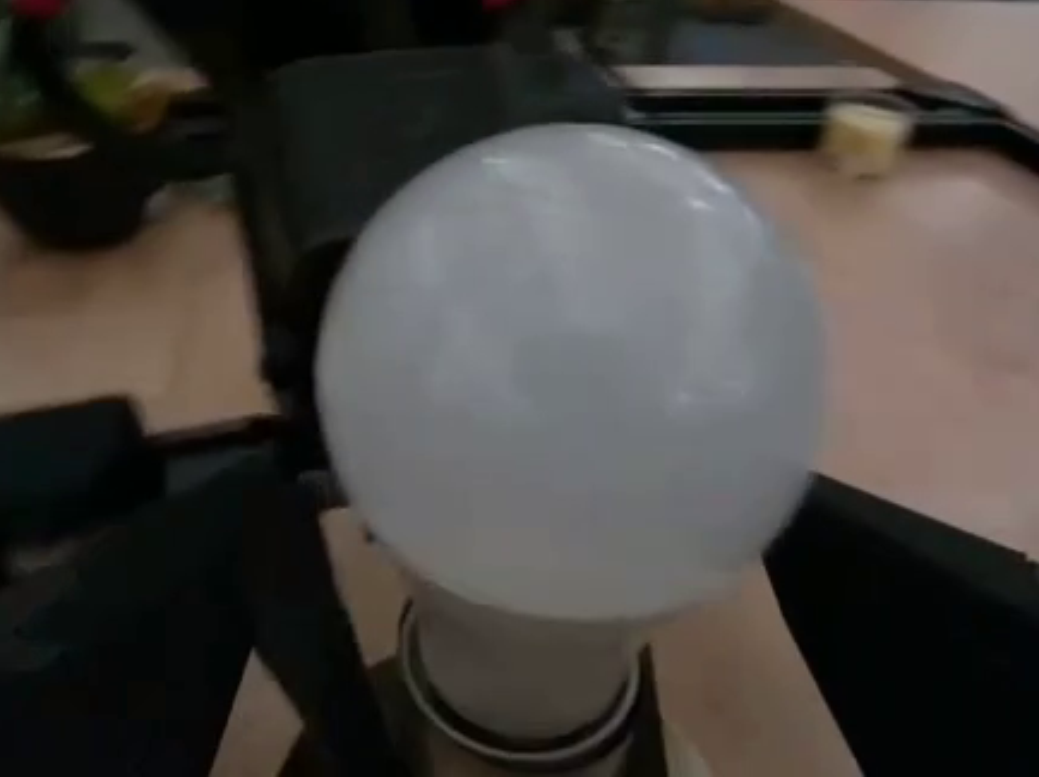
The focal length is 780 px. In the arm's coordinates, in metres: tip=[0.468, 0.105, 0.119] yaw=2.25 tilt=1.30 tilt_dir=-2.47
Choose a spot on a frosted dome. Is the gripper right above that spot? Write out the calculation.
Frosted dome: pixel (567, 365)
Going straight down, the gripper lands: below the picture
Gap right in the picture: about 0.001 m
Gap up in the picture: about -0.018 m, ignoring height (the point only appears above the landing spot because of the viewpoint)
Picture right, in the arm's axes = (cos(yaw), sin(yaw)) = (cos(2.25), sin(2.25)) = (-0.628, 0.778)
Picture up, in the arm's axes = (-sin(yaw), cos(yaw)) = (-0.778, -0.628)
Move = gap right * picture right + gap up * picture up = 0.001 * (-0.628, 0.778) + (-0.018) * (-0.778, -0.628) = (0.013, 0.012) m
Goal = tip + move = (0.468, 0.105) + (0.013, 0.012) = (0.481, 0.117) m
Distance to move = sqrt(0.013^2 + 0.012^2) = 0.018 m
Lined up (within 0.02 m)? 0.018 < 0.02, so yes
